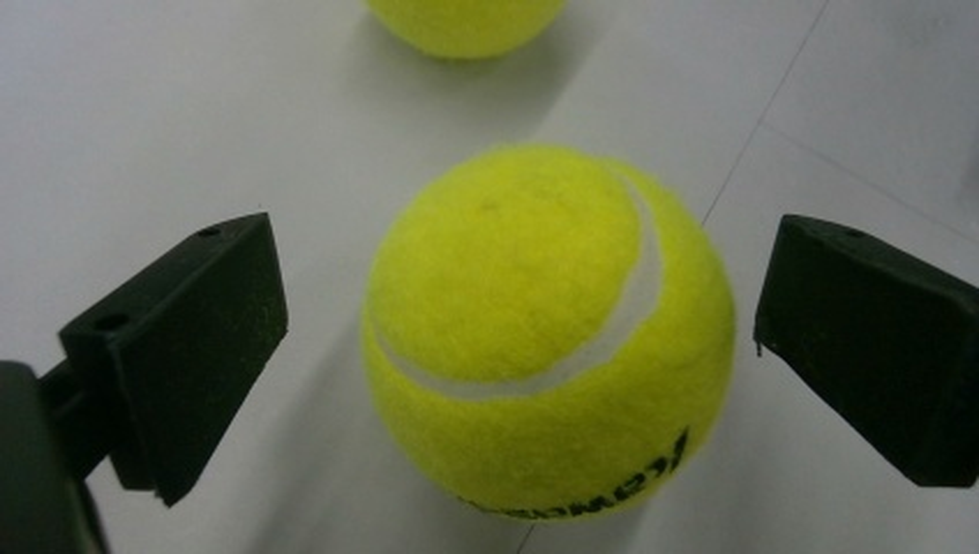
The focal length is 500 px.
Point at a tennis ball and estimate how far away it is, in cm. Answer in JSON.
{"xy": [548, 317], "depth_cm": 6.4}
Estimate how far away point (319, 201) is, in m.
0.137
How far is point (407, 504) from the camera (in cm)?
11.2
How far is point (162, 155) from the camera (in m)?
0.138
